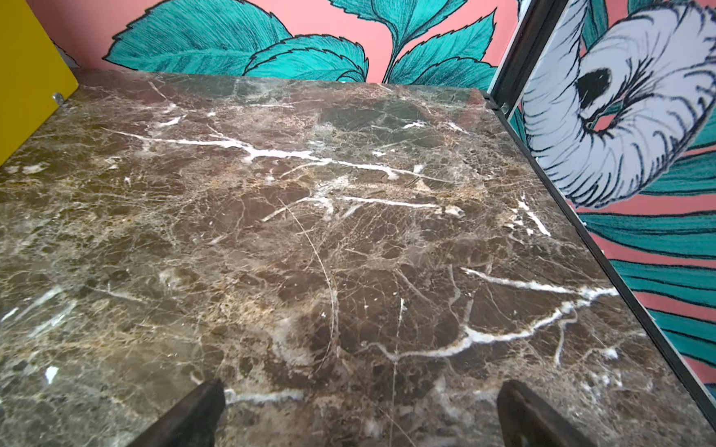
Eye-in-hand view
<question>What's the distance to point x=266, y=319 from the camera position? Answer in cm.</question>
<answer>around 16.5cm</answer>
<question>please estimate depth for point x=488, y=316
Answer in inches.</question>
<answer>around 7.0in</answer>
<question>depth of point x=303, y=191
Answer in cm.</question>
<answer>around 23.8cm</answer>
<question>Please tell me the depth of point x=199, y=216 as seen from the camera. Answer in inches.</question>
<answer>around 8.3in</answer>
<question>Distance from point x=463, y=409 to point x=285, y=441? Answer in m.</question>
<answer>around 0.093m</answer>
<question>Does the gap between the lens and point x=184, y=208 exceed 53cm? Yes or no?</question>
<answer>no</answer>
